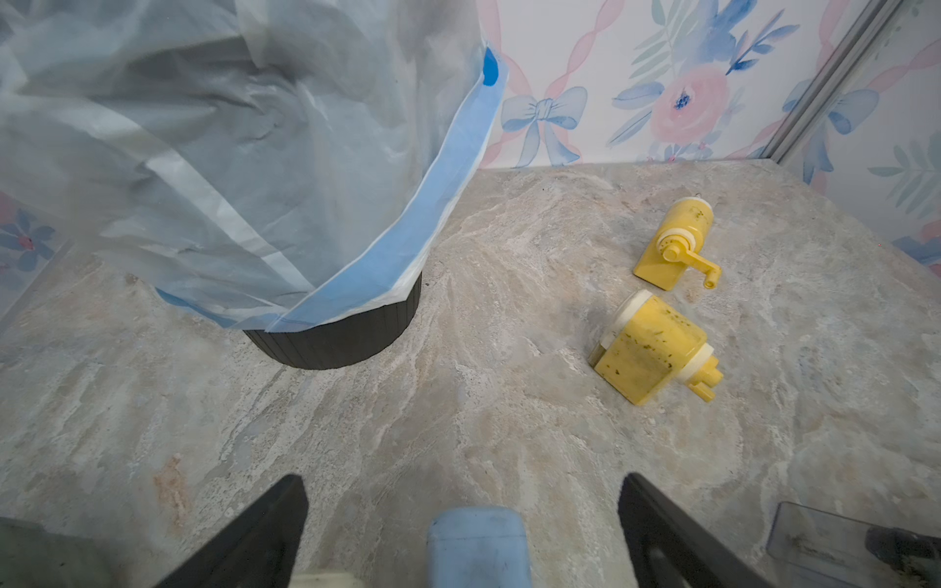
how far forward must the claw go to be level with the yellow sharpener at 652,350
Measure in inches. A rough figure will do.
6 inches forward.
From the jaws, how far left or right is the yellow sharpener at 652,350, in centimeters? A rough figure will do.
Maybe 15 centimeters right.
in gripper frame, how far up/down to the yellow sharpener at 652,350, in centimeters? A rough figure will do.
Go 7 centimeters down.
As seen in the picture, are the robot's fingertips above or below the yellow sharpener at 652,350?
The robot's fingertips appear below the yellow sharpener at 652,350 in the picture.
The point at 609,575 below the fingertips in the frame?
Yes.
